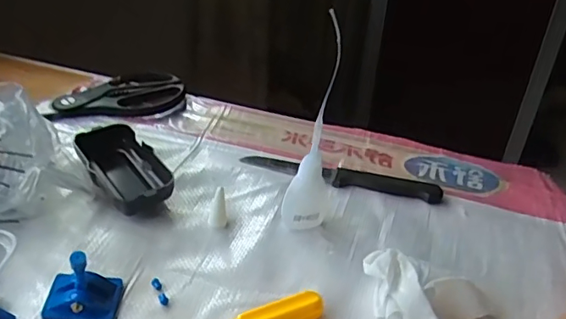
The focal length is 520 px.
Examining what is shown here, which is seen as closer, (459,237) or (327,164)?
(459,237)

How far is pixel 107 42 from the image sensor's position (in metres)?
1.90

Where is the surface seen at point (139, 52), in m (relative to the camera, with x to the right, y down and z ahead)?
(-0.538, -0.402, 1.961)

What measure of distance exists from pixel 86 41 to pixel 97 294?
169.0 cm

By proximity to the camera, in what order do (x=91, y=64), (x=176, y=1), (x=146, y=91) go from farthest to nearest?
(x=91, y=64) > (x=176, y=1) > (x=146, y=91)

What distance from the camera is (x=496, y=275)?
1.257 ft

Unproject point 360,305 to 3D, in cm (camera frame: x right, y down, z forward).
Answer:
(5.2, 9.8, 35.4)

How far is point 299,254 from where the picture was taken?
0.39 m

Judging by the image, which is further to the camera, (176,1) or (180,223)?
(176,1)

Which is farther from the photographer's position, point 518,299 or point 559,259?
point 559,259

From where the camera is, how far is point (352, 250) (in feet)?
1.31

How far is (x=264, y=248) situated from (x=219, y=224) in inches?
1.62

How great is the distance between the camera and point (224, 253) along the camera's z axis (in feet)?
1.29

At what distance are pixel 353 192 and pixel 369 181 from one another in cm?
1.9

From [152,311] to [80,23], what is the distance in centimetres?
168.3

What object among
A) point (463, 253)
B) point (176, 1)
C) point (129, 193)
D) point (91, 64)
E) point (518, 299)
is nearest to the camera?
point (518, 299)

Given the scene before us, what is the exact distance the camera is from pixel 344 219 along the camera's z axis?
0.43m

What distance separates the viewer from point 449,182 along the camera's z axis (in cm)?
48.3

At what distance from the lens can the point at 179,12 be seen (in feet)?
5.91

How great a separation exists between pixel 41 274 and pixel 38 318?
0.04 meters

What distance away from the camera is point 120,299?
0.35 meters

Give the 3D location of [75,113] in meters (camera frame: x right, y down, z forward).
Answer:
(-0.214, -0.048, 0.539)

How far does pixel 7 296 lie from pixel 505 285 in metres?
0.34
